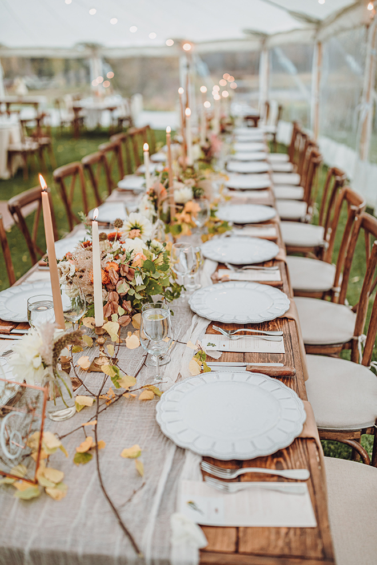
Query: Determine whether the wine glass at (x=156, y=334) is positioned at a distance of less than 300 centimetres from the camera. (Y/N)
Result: Y
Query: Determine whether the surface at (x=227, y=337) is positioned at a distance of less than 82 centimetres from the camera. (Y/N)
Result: N
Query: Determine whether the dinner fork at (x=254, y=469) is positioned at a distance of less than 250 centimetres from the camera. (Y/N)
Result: Y
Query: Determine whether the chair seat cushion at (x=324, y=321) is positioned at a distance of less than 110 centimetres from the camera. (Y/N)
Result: N
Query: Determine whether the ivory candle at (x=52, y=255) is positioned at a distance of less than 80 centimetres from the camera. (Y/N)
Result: N
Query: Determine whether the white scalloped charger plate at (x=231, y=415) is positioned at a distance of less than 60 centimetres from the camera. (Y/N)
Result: N
